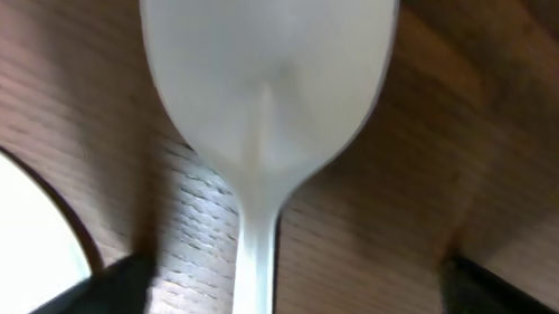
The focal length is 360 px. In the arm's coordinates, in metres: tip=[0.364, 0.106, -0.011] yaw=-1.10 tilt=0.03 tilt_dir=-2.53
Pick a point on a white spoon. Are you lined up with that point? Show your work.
White spoon: pixel (269, 15)
Spot straight below the gripper: (287, 268)
Offset right in the picture ≈ -0.004 m
Offset up in the picture ≈ 0.065 m
Picture right, in the arm's axes = (cos(yaw), sin(yaw)) = (cos(-1.10), sin(-1.10)) = (0.454, -0.891)
Picture up, in the arm's axes = (-sin(yaw), cos(yaw)) = (0.891, 0.454)
Move = offset right × picture right + offset up × picture up = -0.004 × (0.454, -0.891) + 0.065 × (0.891, 0.454) = (0.056, 0.033) m
New position = tip + move = (0.364, 0.106) + (0.056, 0.033) = (0.420, 0.139) m
Distance to move = √(0.056² + 0.033²) = 0.065 m
Lined up (within 0.02 m)? 0.065 ≥ 0.02, so no
